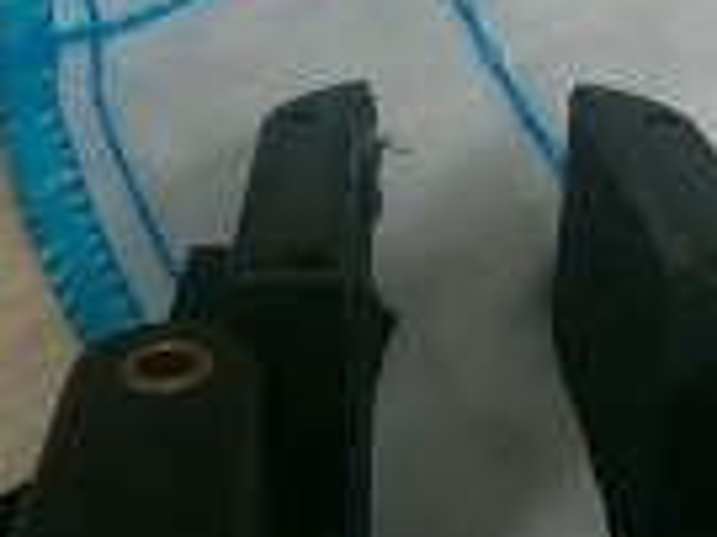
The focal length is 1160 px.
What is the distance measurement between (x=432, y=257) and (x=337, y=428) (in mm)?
40

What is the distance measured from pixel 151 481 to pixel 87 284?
0.053 metres

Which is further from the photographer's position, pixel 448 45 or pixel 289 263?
pixel 448 45

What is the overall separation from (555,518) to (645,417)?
0.105 feet

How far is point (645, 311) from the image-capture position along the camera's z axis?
0.077 metres

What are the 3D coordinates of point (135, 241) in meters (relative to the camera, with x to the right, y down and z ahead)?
(-0.022, -0.003, 0.115)

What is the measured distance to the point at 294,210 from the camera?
0.265 feet

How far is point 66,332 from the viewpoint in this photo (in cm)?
11.2

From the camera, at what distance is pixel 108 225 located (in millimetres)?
115

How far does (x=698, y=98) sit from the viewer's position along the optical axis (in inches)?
4.73

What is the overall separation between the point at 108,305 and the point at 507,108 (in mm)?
45

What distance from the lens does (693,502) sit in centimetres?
7.8

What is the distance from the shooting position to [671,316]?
73mm

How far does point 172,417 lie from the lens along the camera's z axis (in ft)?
0.224

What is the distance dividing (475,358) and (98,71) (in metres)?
0.049

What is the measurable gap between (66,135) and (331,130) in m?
0.040

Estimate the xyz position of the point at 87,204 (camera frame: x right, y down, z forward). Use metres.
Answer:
(-0.027, -0.006, 0.116)

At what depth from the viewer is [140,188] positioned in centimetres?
11.6

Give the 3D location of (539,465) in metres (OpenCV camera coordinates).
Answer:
(0.017, 0.018, 0.108)
